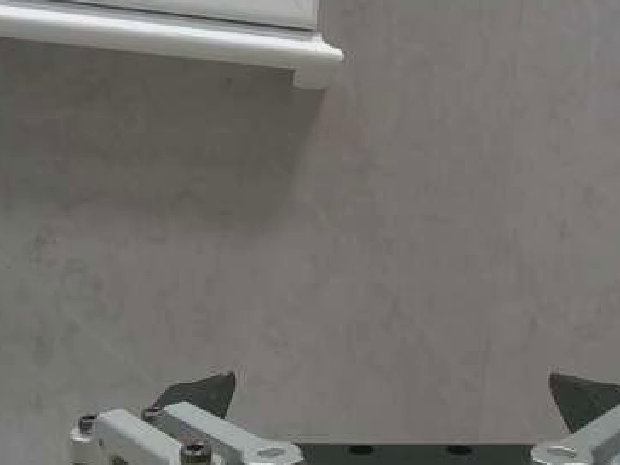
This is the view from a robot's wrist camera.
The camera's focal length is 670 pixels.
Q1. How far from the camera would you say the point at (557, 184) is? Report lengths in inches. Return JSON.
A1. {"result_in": 21.8}

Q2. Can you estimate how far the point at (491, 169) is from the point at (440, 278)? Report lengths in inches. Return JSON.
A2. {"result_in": 4.0}

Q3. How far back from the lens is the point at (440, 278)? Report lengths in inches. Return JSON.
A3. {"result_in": 22.0}

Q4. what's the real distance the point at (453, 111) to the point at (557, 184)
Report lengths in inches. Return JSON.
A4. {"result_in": 4.4}

